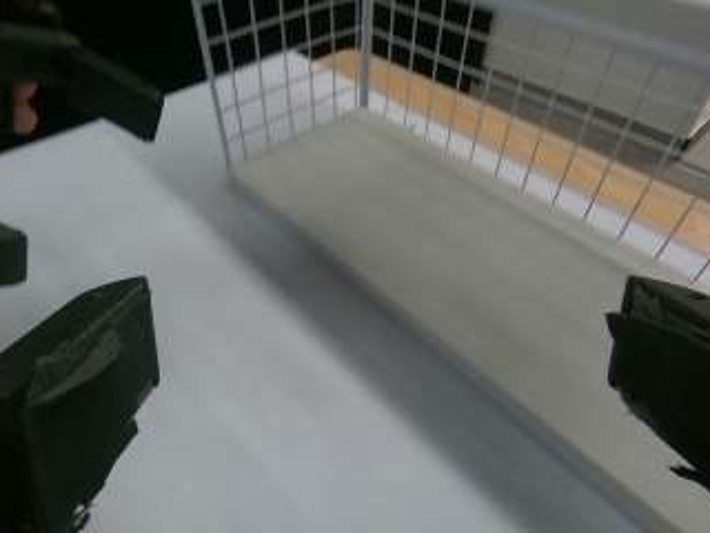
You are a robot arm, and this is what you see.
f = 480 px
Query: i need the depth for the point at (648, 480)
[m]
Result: Approximately 0.223 m.
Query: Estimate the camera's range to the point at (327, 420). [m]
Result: 0.257 m, roughly.
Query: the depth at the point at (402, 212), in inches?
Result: Close to 14.0 in.
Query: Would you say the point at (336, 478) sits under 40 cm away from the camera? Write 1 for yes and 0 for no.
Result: 1
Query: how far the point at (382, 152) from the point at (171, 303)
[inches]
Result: roughly 8.3 in
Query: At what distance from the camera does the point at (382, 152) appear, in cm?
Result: That's 40.9 cm.
